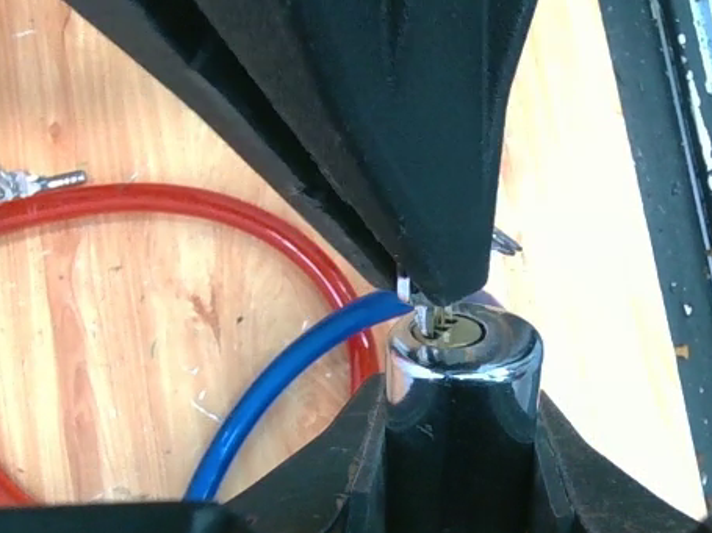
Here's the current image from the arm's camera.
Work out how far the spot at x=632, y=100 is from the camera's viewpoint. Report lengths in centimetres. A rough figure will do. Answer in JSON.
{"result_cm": 31}
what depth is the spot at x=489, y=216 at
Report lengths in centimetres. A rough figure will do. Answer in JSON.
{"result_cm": 9}
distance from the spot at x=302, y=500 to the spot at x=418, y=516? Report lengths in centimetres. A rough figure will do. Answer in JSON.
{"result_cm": 3}
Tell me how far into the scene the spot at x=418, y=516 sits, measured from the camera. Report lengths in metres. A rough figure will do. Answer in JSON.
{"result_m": 0.11}
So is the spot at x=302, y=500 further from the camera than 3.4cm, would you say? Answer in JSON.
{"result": true}
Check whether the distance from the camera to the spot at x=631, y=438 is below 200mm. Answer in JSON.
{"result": false}
